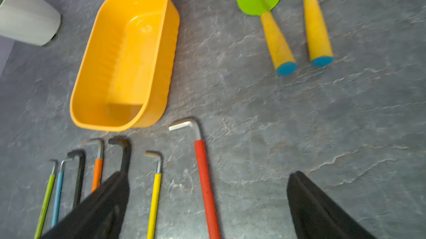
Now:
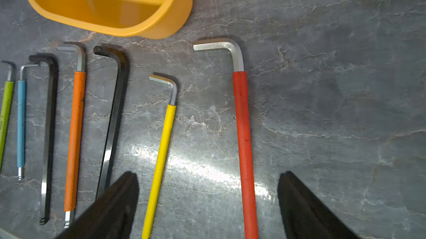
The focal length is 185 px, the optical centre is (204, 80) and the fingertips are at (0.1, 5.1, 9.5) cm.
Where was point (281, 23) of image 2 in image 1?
[221, 103]
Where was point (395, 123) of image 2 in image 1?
[307, 160]
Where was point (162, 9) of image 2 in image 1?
[143, 106]
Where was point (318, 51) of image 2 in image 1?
[247, 117]
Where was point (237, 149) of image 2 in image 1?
[203, 201]
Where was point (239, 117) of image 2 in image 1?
[201, 174]
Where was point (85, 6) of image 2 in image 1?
[104, 114]
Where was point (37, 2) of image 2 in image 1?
[76, 117]
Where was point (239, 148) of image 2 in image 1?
[204, 199]
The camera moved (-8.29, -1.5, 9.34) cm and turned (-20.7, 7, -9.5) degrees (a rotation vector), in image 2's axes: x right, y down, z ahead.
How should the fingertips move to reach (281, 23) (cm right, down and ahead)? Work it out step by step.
In image 1: (221, 103)
Lens distortion: small
With the camera's turn undone = (221, 103) rotated by (20.7, -7, 9.5) degrees = (200, 36)
Disparity in x = 200 - 281 = -81 px
Pixels from centre = 200 - 204 = -4 px
Depth = (focal length * move right - pixels from centre * move ahead) / disparity = (185 * (-8.29) - (-4) * 9.34) / (-81) = (-1533.65 - (-37.36)) / (-81) = -1496.29 / (-81) = 18.5 cm
Right of the camera: about 7.7 cm
Down from the camera: about -5.2 cm
From the fingertips = (right, down, depth) - fingertips = (7.7, -5.2, 18.5) - (0.1, 5.1, 9.5) = (7.6, -10.3, 9.0) cm
Between the fingers? no
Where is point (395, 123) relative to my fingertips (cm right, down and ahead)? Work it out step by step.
In image 1: (307, 160)
Lens distortion: small
With the camera's turn undone = (307, 160) rotated by (20.7, -7, 9.5) degrees = (264, 98)
Disparity in x = 264 - 395 = -131 px
Pixels from centre = 264 - 204 = 60 px
Depth = (focal length * move right - pixels from centre * move ahead) / disparity = (185 * (-8.29) - 60 * 9.34) / (-131) = (-1533.65 - 560.4) / (-131) = -2094.05 / (-131) = 16.0 cm
Right of the camera: about 16.6 cm
Down from the camera: about 3.5 cm
From the fingertips = (right, down, depth) - fingertips = (16.6, 3.5, 16.0) - (0.1, 5.1, 9.5) = (16.5, -1.6, 6.5) cm
Between the fingers? no
